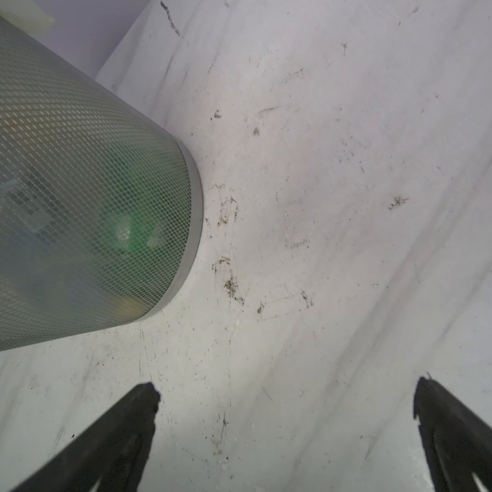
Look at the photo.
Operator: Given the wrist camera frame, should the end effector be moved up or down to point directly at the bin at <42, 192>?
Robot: up
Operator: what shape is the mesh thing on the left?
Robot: It's roughly cylindrical, with a rounded end.
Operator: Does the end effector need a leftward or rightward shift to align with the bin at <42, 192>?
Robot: left
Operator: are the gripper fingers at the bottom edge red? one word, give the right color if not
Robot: Black
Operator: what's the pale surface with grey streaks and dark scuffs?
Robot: a marble-look floor
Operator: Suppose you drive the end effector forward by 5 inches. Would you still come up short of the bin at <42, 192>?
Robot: no
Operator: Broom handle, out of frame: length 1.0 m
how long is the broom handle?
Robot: 1.0 m
